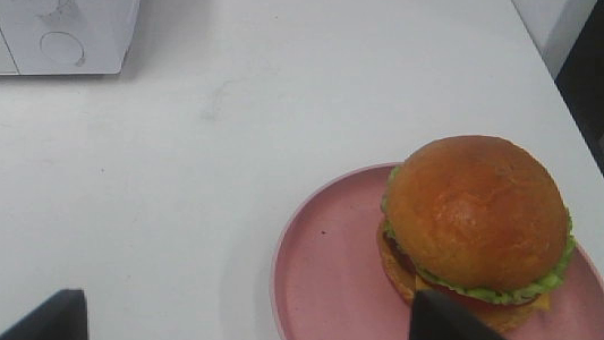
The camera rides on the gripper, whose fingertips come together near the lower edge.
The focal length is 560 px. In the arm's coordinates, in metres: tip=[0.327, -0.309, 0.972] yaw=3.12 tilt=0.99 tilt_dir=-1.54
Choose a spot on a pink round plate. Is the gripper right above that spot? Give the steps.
Pink round plate: pixel (330, 294)
Going straight down, the gripper lands: below the picture
Offset right in the picture ≈ 0.041 m
Offset up in the picture ≈ 0.111 m
Picture right, in the arm's axes = (cos(yaw), sin(yaw)) = (cos(3.12), sin(3.12)) = (-1.000, 0.022)
Picture up, in the arm's axes = (-sin(yaw), cos(yaw)) = (-0.022, -1.000)
Move = offset right × picture right + offset up × picture up = 0.041 × (-1.000, 0.022) + 0.111 × (-0.022, -1.000) = (-0.043, -0.110) m
Target = tip + move = (0.327, -0.309) + (-0.043, -0.110) = (0.284, -0.419) m
Length of the move = √((-0.043)² + (-0.110)²) = 0.118 m
Lined up (within 0.02 m)? 0.118 ≥ 0.02, so no
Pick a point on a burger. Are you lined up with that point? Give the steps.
Burger: pixel (477, 215)
Going straight down, the gripper lands: below the picture
Offset right in the picture ≈ 0.110 m
Offset up in the picture ≈ 0.108 m
Picture right, in the arm's axes = (cos(yaw), sin(yaw)) = (cos(3.12), sin(3.12)) = (-1.000, 0.022)
Picture up, in the arm's axes = (-sin(yaw), cos(yaw)) = (-0.022, -1.000)
Move = offset right × picture right + offset up × picture up = 0.110 × (-1.000, 0.022) + 0.108 × (-0.022, -1.000) = (-0.112, -0.106) m
Target = tip + move = (0.327, -0.309) + (-0.112, -0.106) = (0.215, -0.415) m
Length of the move = √((-0.112)² + (-0.106)²) = 0.154 m
Lined up (within 0.02 m)? 0.154 ≥ 0.02, so no
